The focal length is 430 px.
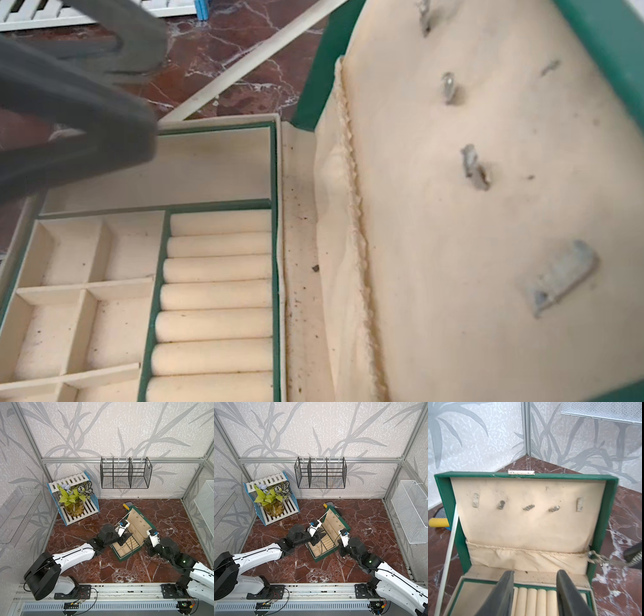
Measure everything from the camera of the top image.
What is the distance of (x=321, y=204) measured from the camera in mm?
261

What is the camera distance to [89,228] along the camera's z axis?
10.28 inches

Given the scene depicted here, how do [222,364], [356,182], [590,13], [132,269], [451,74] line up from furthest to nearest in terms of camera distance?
[132,269] → [356,182] → [222,364] → [451,74] → [590,13]

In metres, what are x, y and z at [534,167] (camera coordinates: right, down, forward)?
(0.055, -0.008, 0.122)

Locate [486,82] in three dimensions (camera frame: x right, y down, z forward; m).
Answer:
(0.051, -0.034, 0.148)

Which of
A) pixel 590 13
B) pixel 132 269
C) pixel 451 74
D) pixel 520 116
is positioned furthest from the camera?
pixel 132 269

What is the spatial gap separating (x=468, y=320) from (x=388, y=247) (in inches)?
2.28

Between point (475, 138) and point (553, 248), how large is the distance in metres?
0.05

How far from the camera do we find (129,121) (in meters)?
0.11

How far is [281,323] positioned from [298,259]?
0.04 m

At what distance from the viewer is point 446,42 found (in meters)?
0.17

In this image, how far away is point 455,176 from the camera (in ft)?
0.50

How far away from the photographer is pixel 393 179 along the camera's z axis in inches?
7.72

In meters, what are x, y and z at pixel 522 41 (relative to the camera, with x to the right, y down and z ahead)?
(0.057, -0.042, 0.136)

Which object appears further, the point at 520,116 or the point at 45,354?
the point at 45,354

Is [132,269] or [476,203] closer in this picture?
[476,203]

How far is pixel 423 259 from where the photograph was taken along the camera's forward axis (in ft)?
0.53

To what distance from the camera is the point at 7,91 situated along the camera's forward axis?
90 mm

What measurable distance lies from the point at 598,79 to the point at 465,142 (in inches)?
1.80

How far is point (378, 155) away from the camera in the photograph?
0.21m

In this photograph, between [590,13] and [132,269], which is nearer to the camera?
[590,13]

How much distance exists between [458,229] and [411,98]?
66mm

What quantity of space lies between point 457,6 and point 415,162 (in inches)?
2.13
